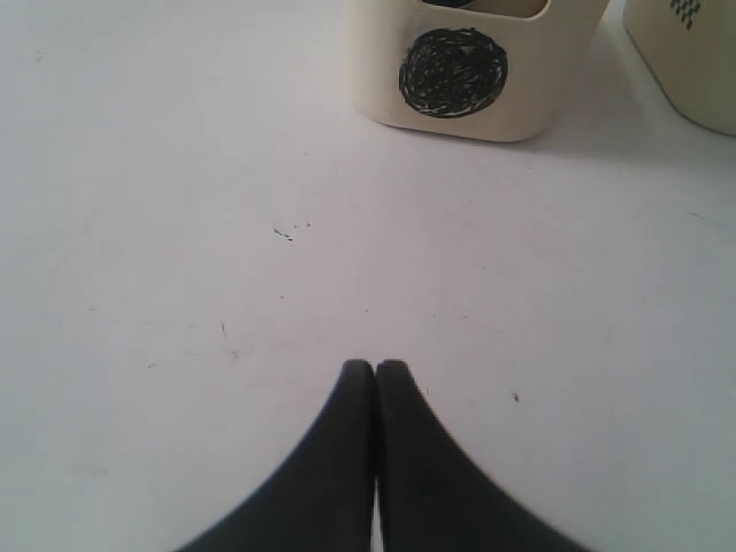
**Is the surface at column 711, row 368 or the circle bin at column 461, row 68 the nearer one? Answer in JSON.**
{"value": "surface at column 711, row 368"}

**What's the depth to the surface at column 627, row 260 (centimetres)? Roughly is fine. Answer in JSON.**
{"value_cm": 27}

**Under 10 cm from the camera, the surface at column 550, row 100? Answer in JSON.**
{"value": false}

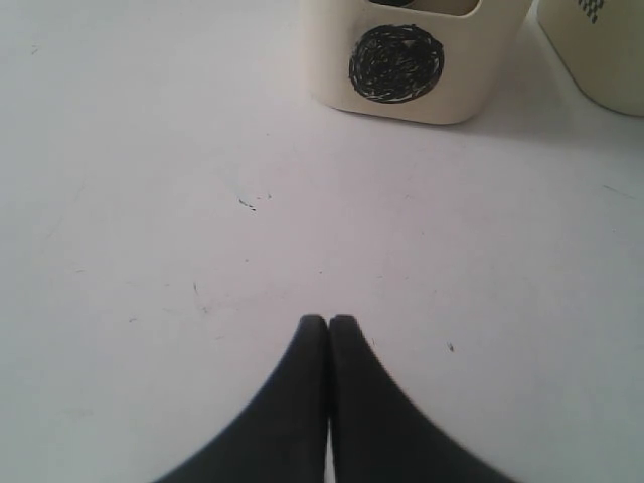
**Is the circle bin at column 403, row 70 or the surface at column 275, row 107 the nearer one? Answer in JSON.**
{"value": "circle bin at column 403, row 70"}

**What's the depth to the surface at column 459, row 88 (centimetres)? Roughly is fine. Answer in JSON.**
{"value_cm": 28}

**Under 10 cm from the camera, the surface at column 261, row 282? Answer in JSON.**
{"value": false}

